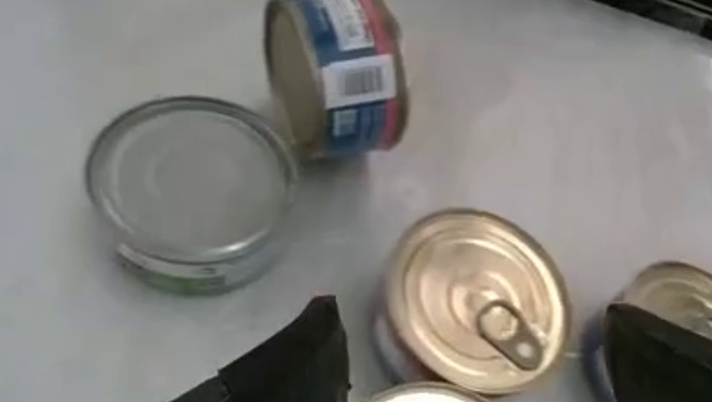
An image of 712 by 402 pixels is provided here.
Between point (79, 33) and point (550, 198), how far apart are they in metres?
0.28

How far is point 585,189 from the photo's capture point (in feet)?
1.18

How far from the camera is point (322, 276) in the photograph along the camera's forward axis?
0.28 m

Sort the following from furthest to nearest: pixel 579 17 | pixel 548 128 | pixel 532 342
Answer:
pixel 579 17 > pixel 548 128 > pixel 532 342

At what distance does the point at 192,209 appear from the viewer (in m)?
0.25

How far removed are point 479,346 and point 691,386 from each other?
16.9cm

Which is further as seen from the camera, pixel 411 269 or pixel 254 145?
pixel 254 145

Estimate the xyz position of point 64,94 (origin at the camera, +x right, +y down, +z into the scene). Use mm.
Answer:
(-142, -52, 312)

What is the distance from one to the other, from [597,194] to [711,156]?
0.402 feet

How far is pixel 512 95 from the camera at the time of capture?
15.42 inches

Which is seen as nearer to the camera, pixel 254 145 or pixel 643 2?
pixel 254 145

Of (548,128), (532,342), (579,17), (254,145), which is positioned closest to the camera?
(532,342)

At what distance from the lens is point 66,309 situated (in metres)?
0.25

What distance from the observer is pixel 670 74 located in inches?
17.76

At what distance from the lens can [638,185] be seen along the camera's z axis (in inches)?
14.65

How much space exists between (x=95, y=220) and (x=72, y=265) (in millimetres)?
24

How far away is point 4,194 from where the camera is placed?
0.905ft

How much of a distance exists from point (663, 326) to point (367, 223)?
226 mm

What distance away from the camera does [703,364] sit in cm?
7.1

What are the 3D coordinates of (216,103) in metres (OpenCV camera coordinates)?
(-0.063, -0.045, 0.283)

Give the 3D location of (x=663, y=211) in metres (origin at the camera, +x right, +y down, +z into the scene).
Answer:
(0.202, 0.006, 0.365)

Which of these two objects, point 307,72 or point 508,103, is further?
point 508,103

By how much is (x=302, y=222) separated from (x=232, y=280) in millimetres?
52
